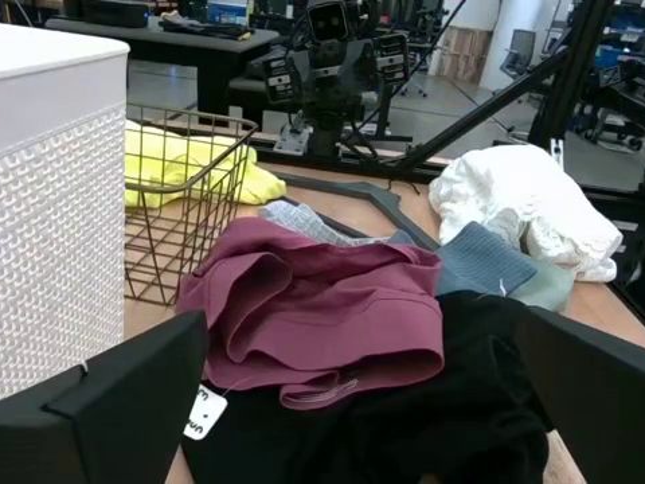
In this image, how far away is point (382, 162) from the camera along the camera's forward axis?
74.0 cm

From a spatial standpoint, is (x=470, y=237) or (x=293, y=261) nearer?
(x=293, y=261)

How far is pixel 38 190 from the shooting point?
15.5 centimetres

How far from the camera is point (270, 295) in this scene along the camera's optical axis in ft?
1.095

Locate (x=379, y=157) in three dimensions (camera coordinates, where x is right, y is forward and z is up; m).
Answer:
(0.103, 0.789, 0.152)

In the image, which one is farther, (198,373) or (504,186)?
(504,186)

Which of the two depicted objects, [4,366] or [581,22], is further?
[581,22]

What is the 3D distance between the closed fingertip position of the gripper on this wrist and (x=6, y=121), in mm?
123

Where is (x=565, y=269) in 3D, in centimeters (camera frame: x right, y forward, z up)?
(26.3, 47.0, -3.0)

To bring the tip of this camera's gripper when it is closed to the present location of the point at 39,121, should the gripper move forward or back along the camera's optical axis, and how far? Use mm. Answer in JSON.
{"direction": "forward", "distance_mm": 38}

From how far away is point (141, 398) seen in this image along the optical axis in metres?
0.076

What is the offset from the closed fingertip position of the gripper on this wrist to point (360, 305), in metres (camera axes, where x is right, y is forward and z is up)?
(0.018, 0.196, -0.025)

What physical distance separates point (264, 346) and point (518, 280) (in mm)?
251

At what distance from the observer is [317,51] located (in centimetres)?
53.6

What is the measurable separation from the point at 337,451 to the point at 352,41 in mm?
468

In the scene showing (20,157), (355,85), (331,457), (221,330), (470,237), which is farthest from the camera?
(355,85)

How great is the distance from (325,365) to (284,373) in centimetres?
3.2

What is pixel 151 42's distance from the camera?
100.6 cm

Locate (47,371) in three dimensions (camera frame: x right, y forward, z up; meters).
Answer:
(-0.120, 0.187, -0.057)

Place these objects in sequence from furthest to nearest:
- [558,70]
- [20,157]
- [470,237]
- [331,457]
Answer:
[558,70], [470,237], [331,457], [20,157]

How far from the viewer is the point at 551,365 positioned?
0.093 meters

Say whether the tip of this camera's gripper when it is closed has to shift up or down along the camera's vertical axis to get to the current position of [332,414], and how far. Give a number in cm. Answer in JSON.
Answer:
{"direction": "down", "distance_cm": 8.5}

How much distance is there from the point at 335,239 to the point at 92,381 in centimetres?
37.3

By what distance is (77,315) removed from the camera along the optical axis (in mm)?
202

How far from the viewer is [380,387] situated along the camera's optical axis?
269mm

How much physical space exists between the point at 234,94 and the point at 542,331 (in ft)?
3.476
